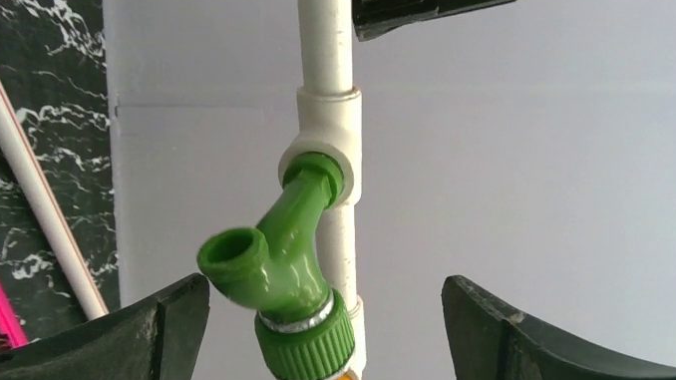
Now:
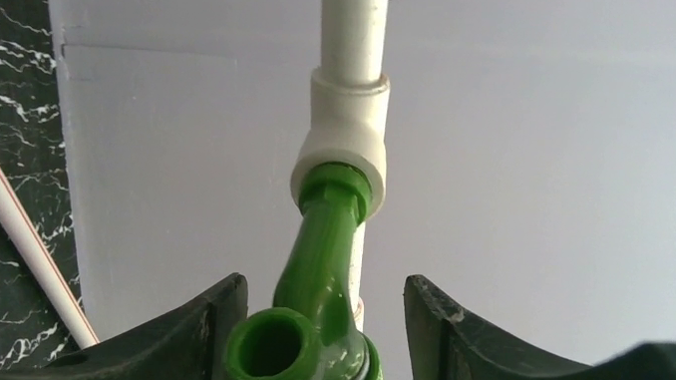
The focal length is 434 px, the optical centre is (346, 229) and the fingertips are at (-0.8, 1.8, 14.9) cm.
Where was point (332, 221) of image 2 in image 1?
[304, 191]
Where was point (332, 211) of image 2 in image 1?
[305, 185]
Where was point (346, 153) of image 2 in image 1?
[319, 143]
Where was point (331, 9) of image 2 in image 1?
[305, 35]
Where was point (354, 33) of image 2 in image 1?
[323, 52]
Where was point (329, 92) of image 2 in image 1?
[309, 101]
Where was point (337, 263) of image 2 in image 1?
[304, 222]
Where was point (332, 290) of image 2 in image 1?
[294, 237]
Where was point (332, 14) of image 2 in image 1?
[306, 39]
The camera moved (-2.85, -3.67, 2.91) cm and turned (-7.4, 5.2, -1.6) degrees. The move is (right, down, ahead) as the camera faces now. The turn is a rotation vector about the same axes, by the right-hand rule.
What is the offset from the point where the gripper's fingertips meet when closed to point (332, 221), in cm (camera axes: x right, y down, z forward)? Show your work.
Same point in image 1: (304, 191)
Lens distortion: small
Without the rotation = (304, 191) rotated by (7.4, -5.2, 1.6) degrees = (264, 131)
Disparity in y = 131 - 221 = -90 px
Pixels from centre = 131 - 229 = -98 px
Depth = (focal length * move down - pixels from centre * move ahead) / disparity = (434 * (-3.67) - (-98) * 2.91) / (-90) = (-1592.78 - (-285.18)) / (-90) = -1307.6 / (-90) = 14.5 cm
Right of the camera = (x - centre x) * depth / focal length = (332 - 346) * 14.5 / 434 = -0.5 cm
Down from the camera = (y - centre y) * depth / focal length = (221 - 229) * 14.5 / 434 = -0.3 cm
Offset = (right, down, depth) - fingertips = (-0.5, -0.3, 14.5) - (-0.8, 1.8, 14.9) = (0.3, -2.1, -0.4) cm
If I closed now, would that point be between the fingertips? maybe
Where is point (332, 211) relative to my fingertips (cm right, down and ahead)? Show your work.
Same point in image 1: (305, 185)
Lens distortion: small
Without the rotation = (305, 185) rotated by (7.4, -5.2, 1.6) degrees = (265, 125)
Disparity in y = 125 - 211 = -86 px
Pixels from centre = 125 - 229 = -104 px
Depth = (focal length * move down - pixels from centre * move ahead) / disparity = (434 * (-3.67) - (-104) * 2.91) / (-86) = (-1592.78 - (-302.64)) / (-86) = -1290.14 / (-86) = 15.0 cm
Right of the camera = (x - centre x) * depth / focal length = (332 - 346) * 15.0 / 434 = -0.5 cm
Down from the camera = (y - centre y) * depth / focal length = (211 - 229) * 15.0 / 434 = -0.6 cm
Offset = (right, down, depth) - fingertips = (-0.5, -0.6, 15.0) - (-0.8, 1.8, 14.9) = (0.3, -2.4, 0.1) cm
If I closed now, would that point be between the fingertips? no
